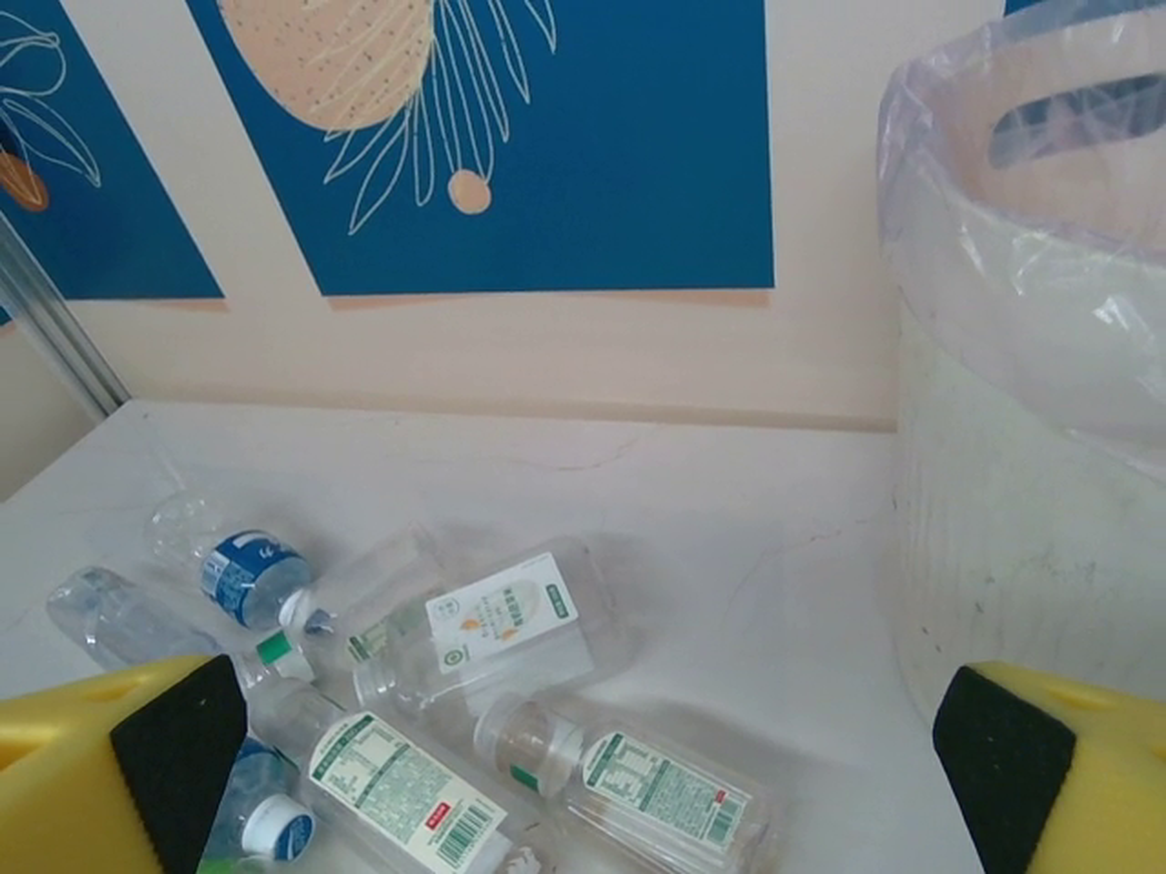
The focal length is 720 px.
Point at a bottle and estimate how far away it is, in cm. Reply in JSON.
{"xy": [675, 811], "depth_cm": 32.2}
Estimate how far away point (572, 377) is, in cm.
63.7
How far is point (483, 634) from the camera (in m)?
0.428
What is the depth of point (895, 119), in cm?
24.9
